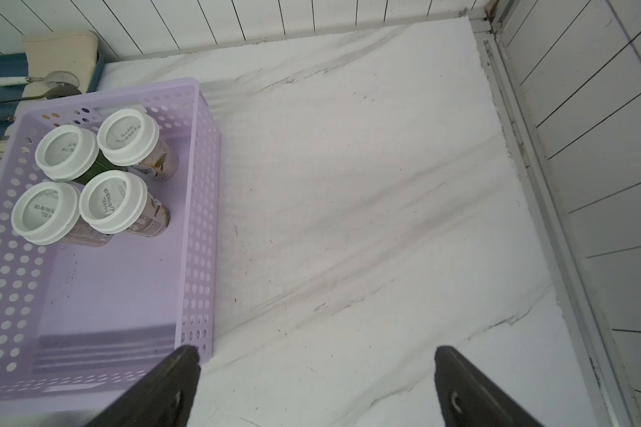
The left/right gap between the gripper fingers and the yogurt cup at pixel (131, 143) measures 9 inches left.
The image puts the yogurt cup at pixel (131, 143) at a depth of 12 inches.
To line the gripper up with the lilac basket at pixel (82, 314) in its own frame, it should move 12 inches left and 6 inches down.
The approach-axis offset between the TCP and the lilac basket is 7 inches.
